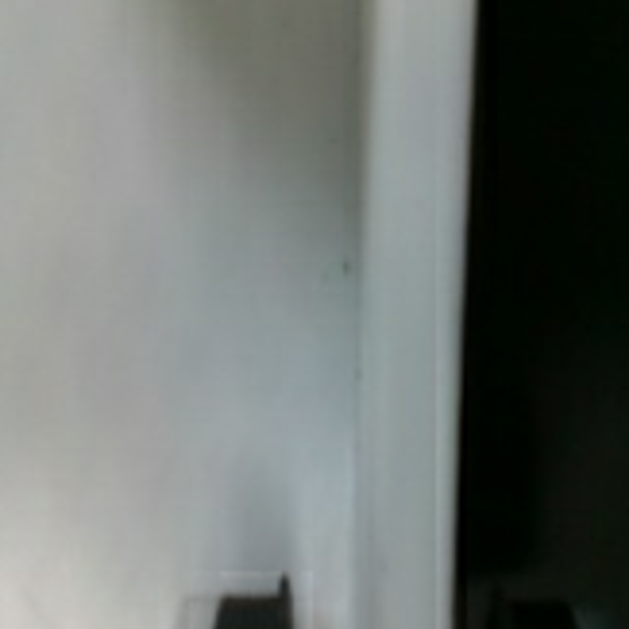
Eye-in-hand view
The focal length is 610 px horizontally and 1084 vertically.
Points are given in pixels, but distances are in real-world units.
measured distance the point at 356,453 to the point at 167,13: 4cm
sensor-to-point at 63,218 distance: 7cm
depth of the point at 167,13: 7cm
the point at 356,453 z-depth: 8cm
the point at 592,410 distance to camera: 8cm
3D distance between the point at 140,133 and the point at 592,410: 6cm
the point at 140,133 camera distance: 7cm
